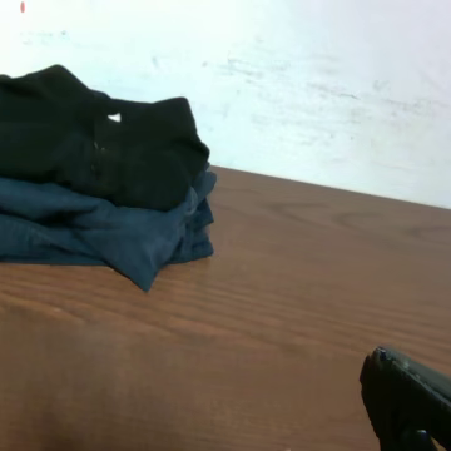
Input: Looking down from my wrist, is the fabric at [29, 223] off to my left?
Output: Yes
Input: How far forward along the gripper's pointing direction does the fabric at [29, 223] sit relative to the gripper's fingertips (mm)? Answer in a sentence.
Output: Looking down the gripper's axis, the fingertips are behind the fabric at [29, 223] by 242 mm.
